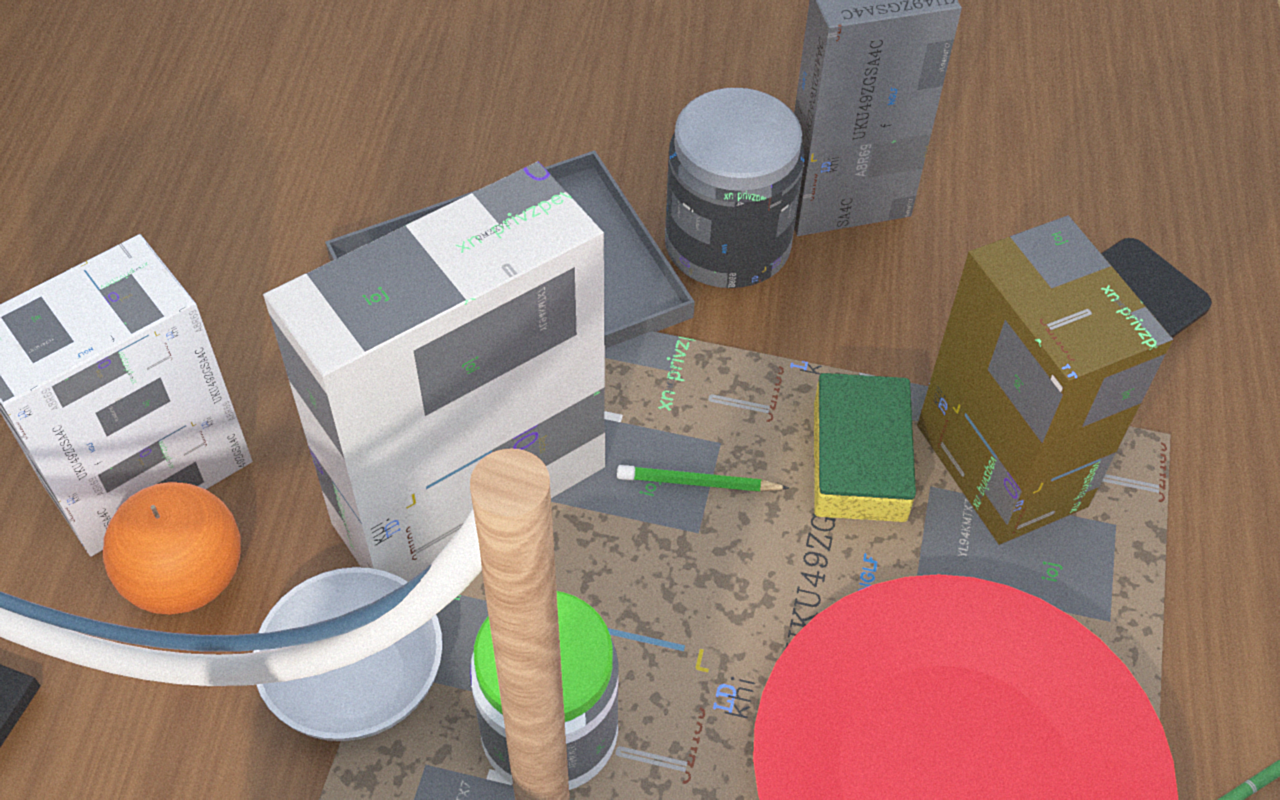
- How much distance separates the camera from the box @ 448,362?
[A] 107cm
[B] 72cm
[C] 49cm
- B
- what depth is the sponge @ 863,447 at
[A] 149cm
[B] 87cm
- B
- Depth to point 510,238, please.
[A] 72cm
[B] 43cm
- A
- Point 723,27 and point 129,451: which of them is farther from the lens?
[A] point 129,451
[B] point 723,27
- B
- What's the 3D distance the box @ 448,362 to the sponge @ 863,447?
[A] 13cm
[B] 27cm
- B
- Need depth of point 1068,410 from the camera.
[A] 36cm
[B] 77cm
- B
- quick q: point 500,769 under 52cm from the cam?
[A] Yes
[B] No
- B
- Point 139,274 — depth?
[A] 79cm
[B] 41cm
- A
